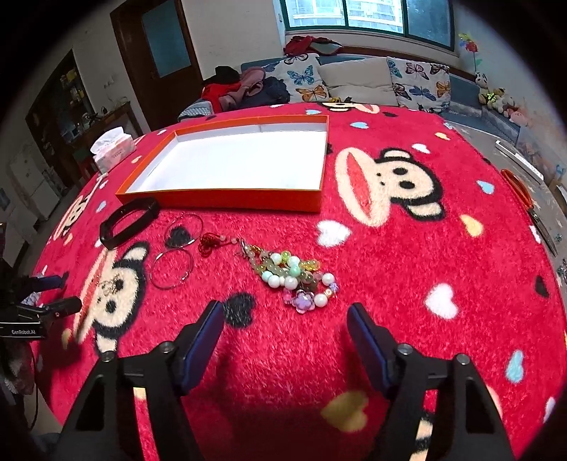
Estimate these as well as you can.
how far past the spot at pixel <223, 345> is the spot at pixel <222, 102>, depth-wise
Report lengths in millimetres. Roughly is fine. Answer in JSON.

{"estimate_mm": 1042}

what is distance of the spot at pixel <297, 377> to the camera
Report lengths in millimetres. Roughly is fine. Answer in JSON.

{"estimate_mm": 125}

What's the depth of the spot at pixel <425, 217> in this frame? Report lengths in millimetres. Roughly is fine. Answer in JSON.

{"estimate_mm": 188}

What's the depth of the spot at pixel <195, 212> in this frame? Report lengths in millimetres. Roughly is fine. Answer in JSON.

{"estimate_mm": 242}

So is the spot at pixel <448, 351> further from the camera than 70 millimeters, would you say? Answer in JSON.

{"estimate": true}

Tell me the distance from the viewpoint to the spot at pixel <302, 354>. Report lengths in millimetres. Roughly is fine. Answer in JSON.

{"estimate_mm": 134}

